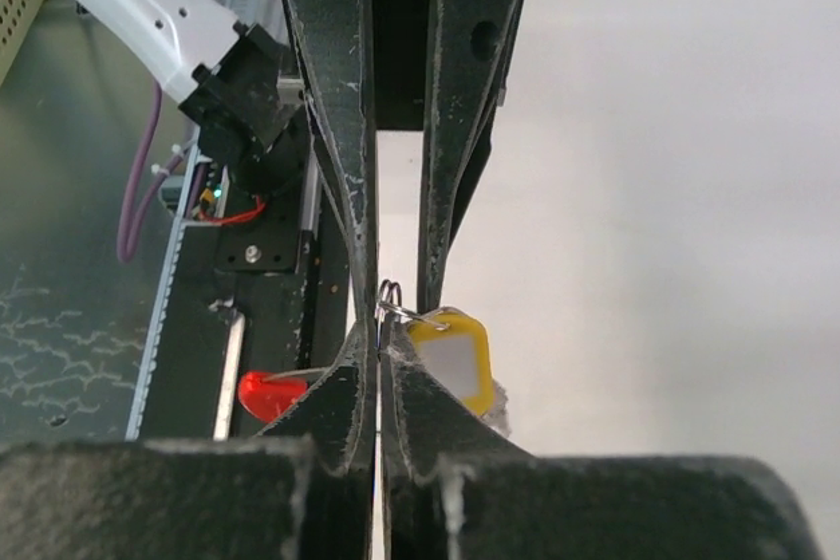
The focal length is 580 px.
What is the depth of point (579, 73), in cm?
56.6
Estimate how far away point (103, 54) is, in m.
0.63
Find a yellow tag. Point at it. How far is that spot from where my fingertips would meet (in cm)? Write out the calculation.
Where the fingertips would meet: pixel (379, 331), depth ≈ 14.9 cm
Yellow tag: pixel (449, 339), depth ≈ 15.1 cm
Forward = object depth − fingertip depth = 15.1 − 14.9 = 0.2 cm
Right of the fingertips ≈ 1.8 cm
Down from the fingertips ≈ 0.2 cm
Total distance = √(forward² + right² + down²) = √(0.2² + 1.8² + 0.2²) = 1.8 cm
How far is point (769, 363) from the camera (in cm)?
42.6
